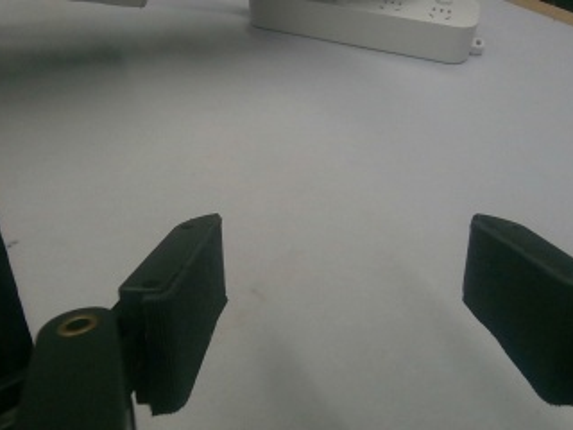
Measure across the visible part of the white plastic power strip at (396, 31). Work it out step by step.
Actual span ≈ 16.3 cm
Edges: (282, 31), (475, 31)
Apparent span = 475 - 282 = 193 px
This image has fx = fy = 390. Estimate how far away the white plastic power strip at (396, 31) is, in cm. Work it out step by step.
Depth = focal length · actual span / apparent span = 390 · 16.3 / 193 = 32.9 cm
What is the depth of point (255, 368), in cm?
15.3
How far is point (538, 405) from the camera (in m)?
0.15
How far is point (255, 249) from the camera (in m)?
0.19
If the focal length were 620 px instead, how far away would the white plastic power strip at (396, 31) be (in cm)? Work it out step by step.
Depth = focal length · actual span / apparent span = 620 · 16.3 / 193 = 52.4 cm
